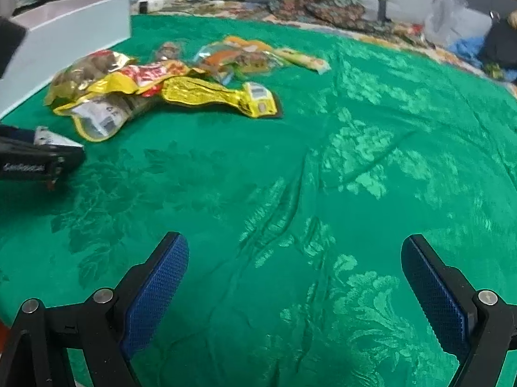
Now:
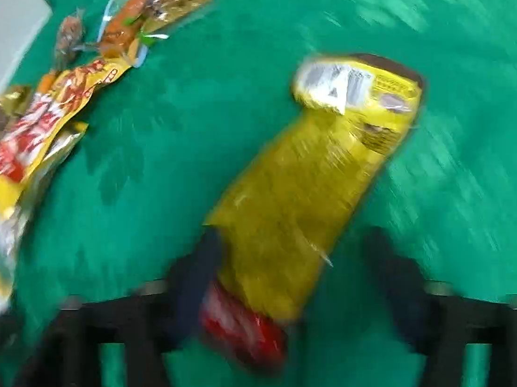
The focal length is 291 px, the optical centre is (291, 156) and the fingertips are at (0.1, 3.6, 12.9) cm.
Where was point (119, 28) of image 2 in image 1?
[215, 62]
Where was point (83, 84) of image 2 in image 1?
[187, 73]
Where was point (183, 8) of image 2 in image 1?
[257, 68]
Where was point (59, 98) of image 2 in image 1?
[167, 66]
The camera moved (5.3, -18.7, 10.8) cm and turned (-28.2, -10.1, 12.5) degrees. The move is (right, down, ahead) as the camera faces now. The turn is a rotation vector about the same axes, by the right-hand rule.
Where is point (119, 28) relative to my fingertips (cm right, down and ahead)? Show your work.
Same point in image 1: (215, 62)
Lens distortion: too large to triangulate
Depth ≈ 20.8 cm
Right of the camera ≈ -15.4 cm
Down from the camera ≈ -11.5 cm
Offset = (right, down, depth) − fingertips = (-15.4, -11.5, 20.8) − (0.1, 3.6, 12.9) = (-15.5, -15.1, 7.9) cm
Between the fingers? no
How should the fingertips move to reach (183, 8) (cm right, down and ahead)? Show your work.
Same point in image 1: (257, 68)
Lens distortion: too large to triangulate
Depth ≈ 20.7 cm
Right of the camera ≈ -9.0 cm
Down from the camera ≈ -12.3 cm
Offset = (right, down, depth) − fingertips = (-9.0, -12.3, 20.7) − (0.1, 3.6, 12.9) = (-9.1, -15.9, 7.8) cm
Between the fingers? no
